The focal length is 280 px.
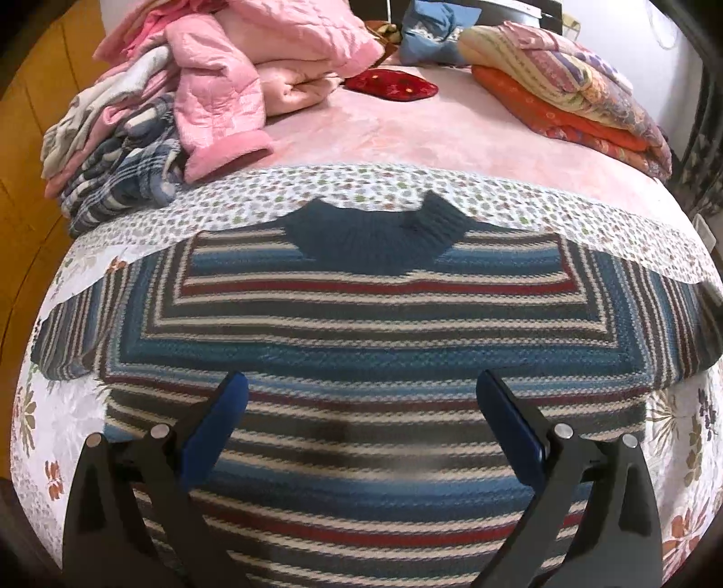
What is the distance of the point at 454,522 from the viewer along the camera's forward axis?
0.131 m

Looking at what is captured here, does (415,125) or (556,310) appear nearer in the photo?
(556,310)

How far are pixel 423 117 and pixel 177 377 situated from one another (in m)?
0.585

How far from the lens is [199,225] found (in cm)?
31.2

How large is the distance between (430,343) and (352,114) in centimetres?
50.9

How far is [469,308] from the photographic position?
0.707 feet

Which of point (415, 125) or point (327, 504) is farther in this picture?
point (415, 125)

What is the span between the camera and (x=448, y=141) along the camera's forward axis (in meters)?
0.402

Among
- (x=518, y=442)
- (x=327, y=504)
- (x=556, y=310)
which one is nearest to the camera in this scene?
(x=518, y=442)

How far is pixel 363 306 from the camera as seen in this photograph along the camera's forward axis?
224 millimetres

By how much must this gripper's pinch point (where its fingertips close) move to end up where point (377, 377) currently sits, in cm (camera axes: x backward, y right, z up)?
(-6.2, 1.1, -2.2)

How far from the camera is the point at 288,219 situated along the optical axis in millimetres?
283

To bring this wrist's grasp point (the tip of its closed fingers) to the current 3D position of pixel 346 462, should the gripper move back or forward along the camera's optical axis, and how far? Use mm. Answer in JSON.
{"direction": "forward", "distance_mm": 28}

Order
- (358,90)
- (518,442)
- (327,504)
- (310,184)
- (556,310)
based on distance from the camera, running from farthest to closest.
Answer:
(358,90)
(310,184)
(556,310)
(327,504)
(518,442)

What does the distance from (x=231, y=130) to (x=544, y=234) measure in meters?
0.464

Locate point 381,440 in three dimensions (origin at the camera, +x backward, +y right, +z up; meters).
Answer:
(-0.166, 0.012, -0.094)

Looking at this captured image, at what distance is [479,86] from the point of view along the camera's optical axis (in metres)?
0.630

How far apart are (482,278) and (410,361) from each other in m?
0.101

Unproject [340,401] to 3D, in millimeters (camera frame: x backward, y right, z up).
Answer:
(-184, -16, -72)

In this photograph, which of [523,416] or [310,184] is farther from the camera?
[310,184]

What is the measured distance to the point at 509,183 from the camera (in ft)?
1.071

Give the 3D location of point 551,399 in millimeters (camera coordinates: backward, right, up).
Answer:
(-168, 146, -78)

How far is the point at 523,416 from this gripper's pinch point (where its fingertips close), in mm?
77

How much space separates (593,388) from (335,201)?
0.324 meters

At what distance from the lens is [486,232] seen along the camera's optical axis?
259mm

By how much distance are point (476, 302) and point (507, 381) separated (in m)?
0.071

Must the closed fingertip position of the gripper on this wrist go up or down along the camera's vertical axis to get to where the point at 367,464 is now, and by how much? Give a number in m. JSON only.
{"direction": "down", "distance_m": 0.073}
